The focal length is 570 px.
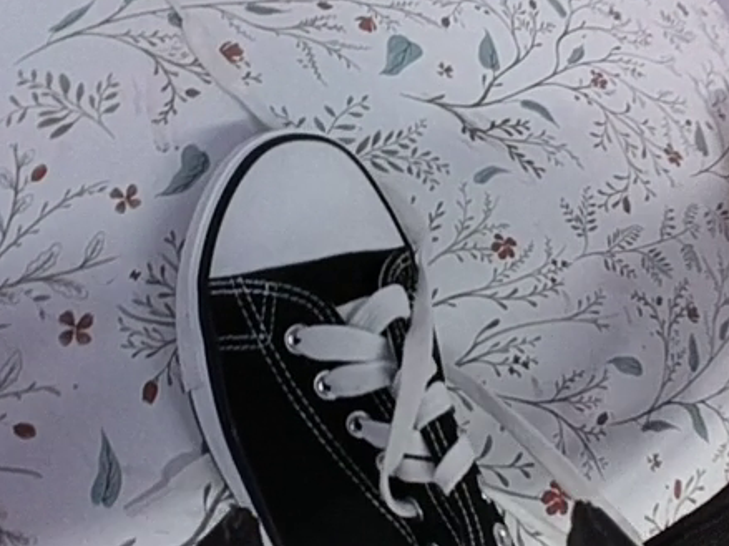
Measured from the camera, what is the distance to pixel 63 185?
0.202 meters

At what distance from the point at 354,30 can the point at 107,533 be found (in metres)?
0.256

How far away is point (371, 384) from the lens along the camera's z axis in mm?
176

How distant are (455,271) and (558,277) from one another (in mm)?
60

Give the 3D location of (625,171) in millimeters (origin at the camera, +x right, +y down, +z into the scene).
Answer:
(161, -62, 320)

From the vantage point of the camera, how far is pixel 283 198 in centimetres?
18.7

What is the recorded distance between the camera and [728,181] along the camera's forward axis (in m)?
0.367

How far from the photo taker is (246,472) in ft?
0.548

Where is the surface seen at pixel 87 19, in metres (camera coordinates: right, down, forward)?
(-0.132, -0.116, 0.225)

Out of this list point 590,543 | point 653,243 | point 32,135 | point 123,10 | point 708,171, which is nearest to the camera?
point 590,543

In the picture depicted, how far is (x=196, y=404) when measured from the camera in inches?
7.40

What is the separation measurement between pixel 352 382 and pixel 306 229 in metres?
0.052

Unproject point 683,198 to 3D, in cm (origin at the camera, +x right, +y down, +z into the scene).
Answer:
(21.4, -4.9, 33.7)

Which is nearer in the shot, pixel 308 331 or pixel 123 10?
pixel 308 331

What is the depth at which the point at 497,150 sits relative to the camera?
28.5 centimetres

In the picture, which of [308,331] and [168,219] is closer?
[308,331]

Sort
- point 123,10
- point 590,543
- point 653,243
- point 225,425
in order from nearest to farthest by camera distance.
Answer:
1. point 590,543
2. point 225,425
3. point 123,10
4. point 653,243

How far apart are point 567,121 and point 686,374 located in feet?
0.547

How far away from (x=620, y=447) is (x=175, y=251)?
228 mm

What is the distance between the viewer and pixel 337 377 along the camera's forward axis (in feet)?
0.574

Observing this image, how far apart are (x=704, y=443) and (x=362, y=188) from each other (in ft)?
0.821

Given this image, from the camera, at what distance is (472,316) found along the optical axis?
25.0 cm

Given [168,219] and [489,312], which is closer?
[168,219]
